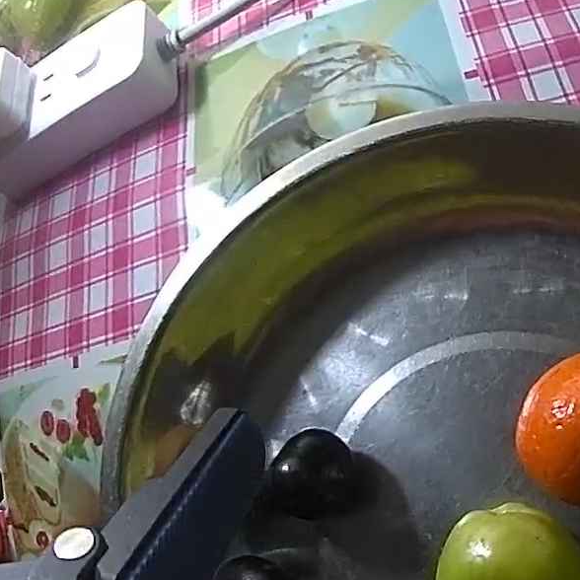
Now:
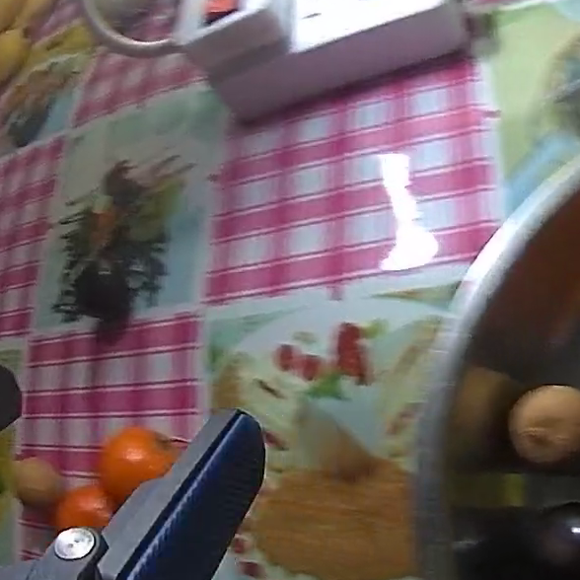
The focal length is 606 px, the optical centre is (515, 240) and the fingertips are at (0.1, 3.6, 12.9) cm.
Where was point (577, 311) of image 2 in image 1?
[246, 366]
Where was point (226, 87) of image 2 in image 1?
out of view
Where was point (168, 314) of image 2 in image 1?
out of view
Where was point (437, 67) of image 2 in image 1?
[155, 128]
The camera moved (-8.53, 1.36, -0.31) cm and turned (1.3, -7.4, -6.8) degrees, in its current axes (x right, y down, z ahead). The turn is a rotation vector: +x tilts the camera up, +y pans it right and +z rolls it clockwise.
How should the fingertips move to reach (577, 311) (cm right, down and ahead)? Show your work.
Same point in image 1: (246, 366)
Lens distortion: too large to triangulate
Depth by eye ≈ 18.4 cm
Right of the camera = (x - centre x) * depth / focal length = (577 - 515) * 18.4 / 606 = 1.9 cm
Down from the camera = (y - centre y) * depth / focal length = (311 - 240) * 18.4 / 606 = 2.2 cm
Offset = (right, down, depth) - fingertips = (1.9, 2.2, 18.4) - (0.1, 3.6, 12.9) = (1.8, -1.4, 5.5) cm
Between the fingers? no
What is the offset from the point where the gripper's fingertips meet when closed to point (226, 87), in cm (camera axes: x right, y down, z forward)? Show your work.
Same point in image 1: out of view, so can't triangulate
Depth by eye ≈ 23.3 cm
Right of the camera ≈ -12.4 cm
Down from the camera ≈ -6.6 cm
Offset = (right, down, depth) - fingertips = (-12.4, -6.6, 23.3) - (0.1, 3.6, 12.9) = (-12.5, -10.2, 10.4) cm
Between the fingers? no
